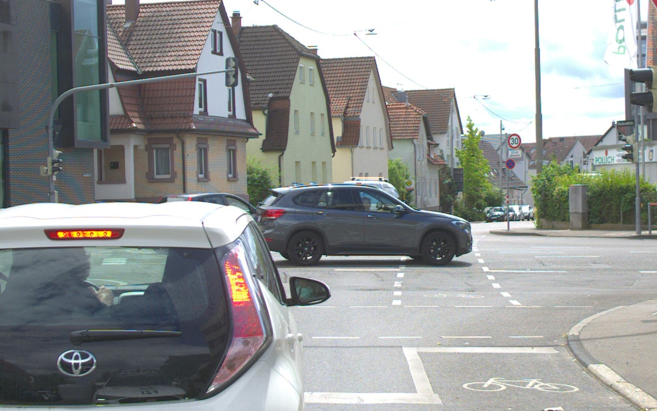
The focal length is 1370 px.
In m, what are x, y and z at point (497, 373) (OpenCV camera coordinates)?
(1.46, 1.44, 11.84)

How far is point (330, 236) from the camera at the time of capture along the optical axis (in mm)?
26795

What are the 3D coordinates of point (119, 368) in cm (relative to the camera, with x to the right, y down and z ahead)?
(-73, 57, 482)

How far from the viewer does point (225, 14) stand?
6482cm

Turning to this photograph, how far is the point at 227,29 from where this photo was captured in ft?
215

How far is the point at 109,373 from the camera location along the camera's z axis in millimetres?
4793

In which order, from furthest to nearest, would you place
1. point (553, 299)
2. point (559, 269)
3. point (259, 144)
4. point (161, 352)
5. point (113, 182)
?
point (259, 144) > point (113, 182) > point (559, 269) > point (553, 299) > point (161, 352)

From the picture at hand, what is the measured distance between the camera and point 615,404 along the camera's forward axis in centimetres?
1016

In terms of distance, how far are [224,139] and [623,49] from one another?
796 inches

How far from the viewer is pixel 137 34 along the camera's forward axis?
65.1m

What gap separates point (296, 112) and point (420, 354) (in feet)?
206

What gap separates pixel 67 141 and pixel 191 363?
43.9 m

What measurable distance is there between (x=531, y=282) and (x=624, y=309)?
17.6 feet

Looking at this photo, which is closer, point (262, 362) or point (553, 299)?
point (262, 362)

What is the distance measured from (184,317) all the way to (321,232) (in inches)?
860

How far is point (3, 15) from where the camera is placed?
1819 inches

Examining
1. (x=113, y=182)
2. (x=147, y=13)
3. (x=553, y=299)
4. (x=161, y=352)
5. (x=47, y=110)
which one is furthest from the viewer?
(x=147, y=13)

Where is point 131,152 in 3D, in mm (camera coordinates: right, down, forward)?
(-9040, -2415, 63087)

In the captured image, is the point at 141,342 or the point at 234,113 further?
the point at 234,113

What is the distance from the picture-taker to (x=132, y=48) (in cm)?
6386

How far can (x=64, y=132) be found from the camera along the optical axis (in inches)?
1874

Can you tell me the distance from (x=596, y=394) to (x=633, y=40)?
4471 centimetres

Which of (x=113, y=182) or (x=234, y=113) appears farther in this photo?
(x=234, y=113)
